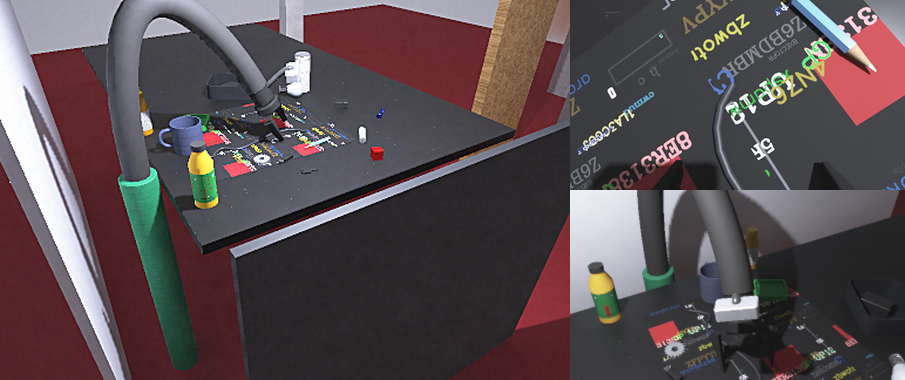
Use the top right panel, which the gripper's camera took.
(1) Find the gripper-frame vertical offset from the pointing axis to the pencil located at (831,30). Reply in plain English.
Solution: Estimate: 9 cm up.
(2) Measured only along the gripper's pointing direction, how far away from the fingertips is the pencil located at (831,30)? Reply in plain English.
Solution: The pencil located at (831,30): 4 cm.
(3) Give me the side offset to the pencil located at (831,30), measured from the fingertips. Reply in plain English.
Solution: Close to 6 cm to the right.
